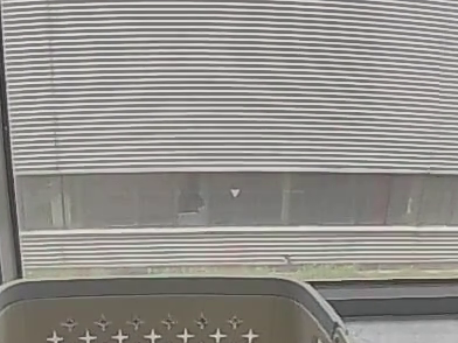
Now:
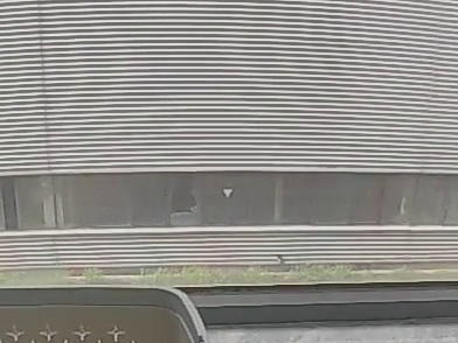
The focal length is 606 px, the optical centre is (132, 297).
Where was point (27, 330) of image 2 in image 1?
[147, 319]
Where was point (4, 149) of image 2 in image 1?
[74, 144]
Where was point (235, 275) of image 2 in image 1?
[295, 271]
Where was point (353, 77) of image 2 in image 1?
[413, 80]
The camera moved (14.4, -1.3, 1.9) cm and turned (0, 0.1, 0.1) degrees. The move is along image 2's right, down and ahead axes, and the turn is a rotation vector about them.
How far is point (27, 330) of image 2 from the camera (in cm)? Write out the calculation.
Same point in image 1: (147, 319)
Lens distortion: small
Without the rotation = (147, 319) rotated by (0, -0.1, -0.1) degrees = (146, 319)
Shift in x = 146 - 27 = 119 px
Pixels from centre = 146 - 132 = 14 px
Depth = (focal length · move right - pixels from centre · move ahead) / shift = (606 · 14.4 - 14 · 1.9) / 119 = (8726.4 - 26.6) / 119 = 8699.8 / 119 = 73.1 cm
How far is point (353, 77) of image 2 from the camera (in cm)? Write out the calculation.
Same point in image 1: (413, 80)
Lens distortion: too large to triangulate
Estimated depth ≈ 118.5 cm
